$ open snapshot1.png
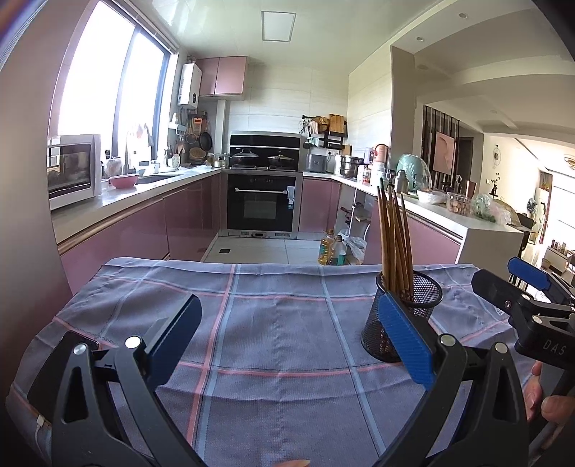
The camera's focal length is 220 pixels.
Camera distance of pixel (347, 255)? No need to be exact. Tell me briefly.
Depth: 196 centimetres.
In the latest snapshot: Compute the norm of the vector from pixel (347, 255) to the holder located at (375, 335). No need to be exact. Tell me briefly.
177 centimetres or so.
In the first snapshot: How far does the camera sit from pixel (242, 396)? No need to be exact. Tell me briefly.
18 centimetres or so.
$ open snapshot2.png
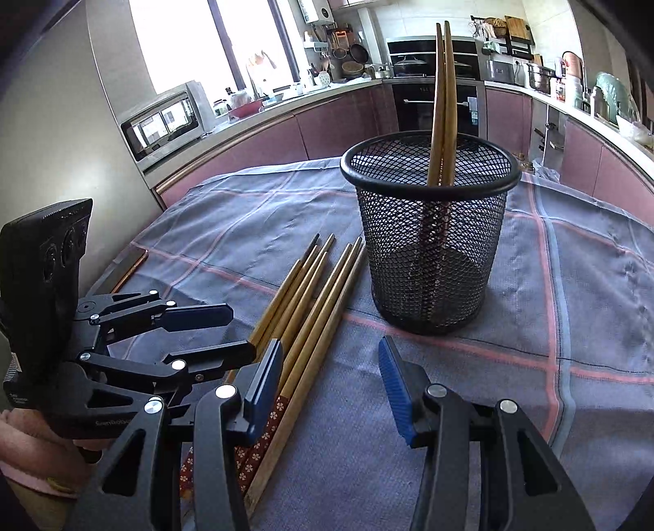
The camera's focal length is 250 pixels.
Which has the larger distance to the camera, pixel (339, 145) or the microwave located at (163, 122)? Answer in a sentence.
Pixel (339, 145) is further.
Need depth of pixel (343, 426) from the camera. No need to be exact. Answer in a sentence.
Pixel (343, 426) sits about 12 centimetres away.
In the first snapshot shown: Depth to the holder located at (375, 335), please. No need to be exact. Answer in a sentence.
It's 24 centimetres away.
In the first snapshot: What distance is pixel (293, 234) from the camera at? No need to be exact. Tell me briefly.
Roughly 266 centimetres from the viewpoint.
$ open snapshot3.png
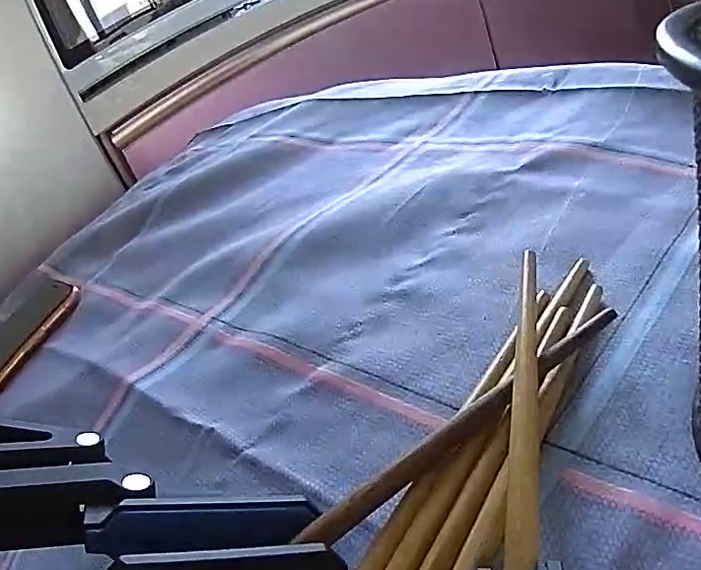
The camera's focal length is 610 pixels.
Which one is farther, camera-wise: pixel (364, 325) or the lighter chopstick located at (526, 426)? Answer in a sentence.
Pixel (364, 325) is the more distant one.
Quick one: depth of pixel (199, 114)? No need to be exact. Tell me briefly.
About 75 centimetres from the camera.
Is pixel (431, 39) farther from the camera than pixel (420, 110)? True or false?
True.
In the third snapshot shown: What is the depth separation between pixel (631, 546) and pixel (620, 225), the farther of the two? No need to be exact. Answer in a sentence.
That's about 10 centimetres.
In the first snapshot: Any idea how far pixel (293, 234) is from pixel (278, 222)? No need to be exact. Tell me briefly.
Around 24 centimetres, point to point.
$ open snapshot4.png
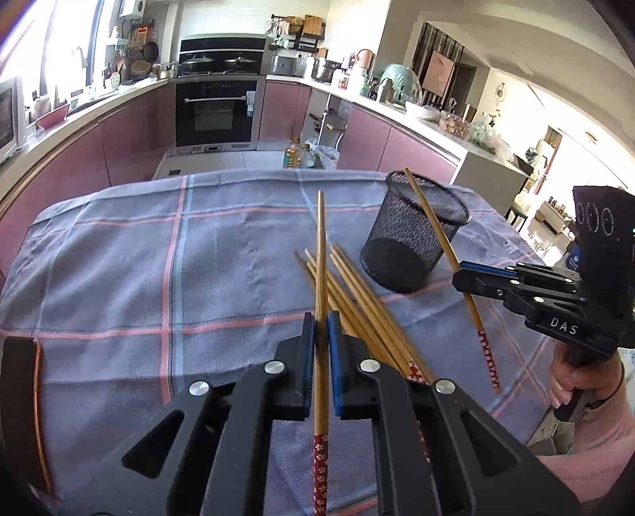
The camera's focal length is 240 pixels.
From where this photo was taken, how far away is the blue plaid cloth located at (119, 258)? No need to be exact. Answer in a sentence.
I'd estimate 19 centimetres.
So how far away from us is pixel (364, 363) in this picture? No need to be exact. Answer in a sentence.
Pixel (364, 363) sits about 8 centimetres away.
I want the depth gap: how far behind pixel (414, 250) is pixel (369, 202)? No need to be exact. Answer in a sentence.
It's 14 centimetres deeper.
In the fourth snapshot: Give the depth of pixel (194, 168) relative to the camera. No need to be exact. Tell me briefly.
Roughly 184 centimetres.
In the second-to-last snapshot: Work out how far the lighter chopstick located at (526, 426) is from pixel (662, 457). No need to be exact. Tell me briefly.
About 4 centimetres.
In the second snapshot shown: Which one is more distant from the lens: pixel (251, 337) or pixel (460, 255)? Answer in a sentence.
The farther one is pixel (251, 337).
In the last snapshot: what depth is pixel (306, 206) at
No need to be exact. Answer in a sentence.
The camera is 31 centimetres from pixel (306, 206).
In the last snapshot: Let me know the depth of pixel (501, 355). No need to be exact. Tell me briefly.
About 20 centimetres from the camera.
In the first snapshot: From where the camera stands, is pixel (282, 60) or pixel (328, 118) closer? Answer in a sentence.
Pixel (282, 60) is closest.
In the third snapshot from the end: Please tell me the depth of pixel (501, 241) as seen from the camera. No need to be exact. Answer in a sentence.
I'd say 18 centimetres.
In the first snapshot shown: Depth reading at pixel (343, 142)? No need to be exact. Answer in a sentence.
I'd say 284 centimetres.
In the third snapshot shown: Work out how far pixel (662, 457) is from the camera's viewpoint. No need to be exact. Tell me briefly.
Approximately 13 centimetres.
